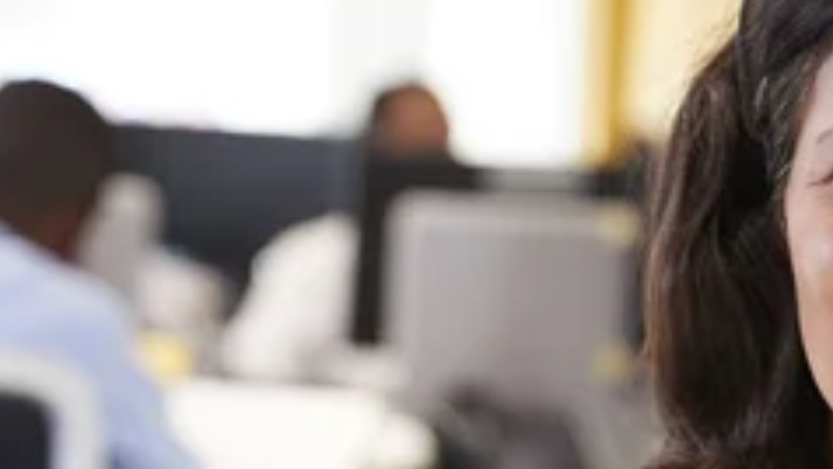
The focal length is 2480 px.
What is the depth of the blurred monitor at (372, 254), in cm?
417.6
